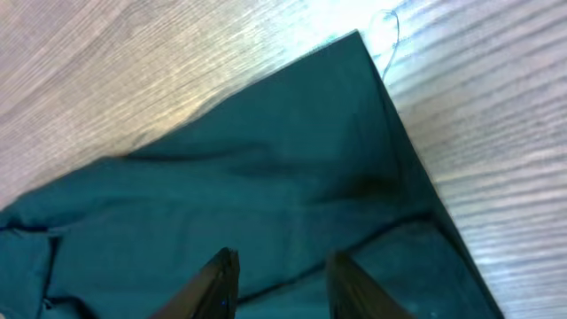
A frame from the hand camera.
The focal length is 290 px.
Which way is the point @ (267, 185) from the gripper, left or right? -> left
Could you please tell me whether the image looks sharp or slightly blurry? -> Slightly blurry
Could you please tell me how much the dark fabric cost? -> I'm sorry, but the price of the fabric can't be told from the photo.
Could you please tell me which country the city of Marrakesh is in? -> Morocco
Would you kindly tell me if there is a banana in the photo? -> No, there isn't.
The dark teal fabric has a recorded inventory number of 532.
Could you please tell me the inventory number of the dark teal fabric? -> The inventory number of the dark teal fabric is 532.
